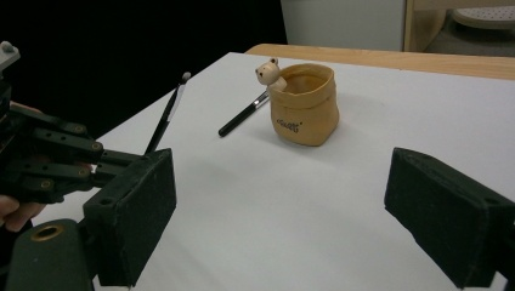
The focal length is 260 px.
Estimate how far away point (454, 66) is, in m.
0.400
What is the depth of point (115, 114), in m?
1.145
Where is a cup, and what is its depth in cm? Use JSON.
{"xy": [304, 103], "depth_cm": 28.3}
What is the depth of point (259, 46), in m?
0.687
